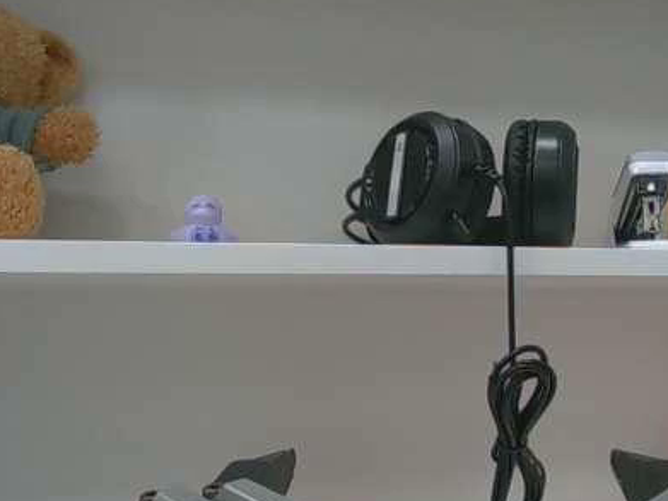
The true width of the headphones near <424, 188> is 8.5 cm.
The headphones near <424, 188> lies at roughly 43.7 cm from the camera.
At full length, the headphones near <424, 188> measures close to 15.6 cm.
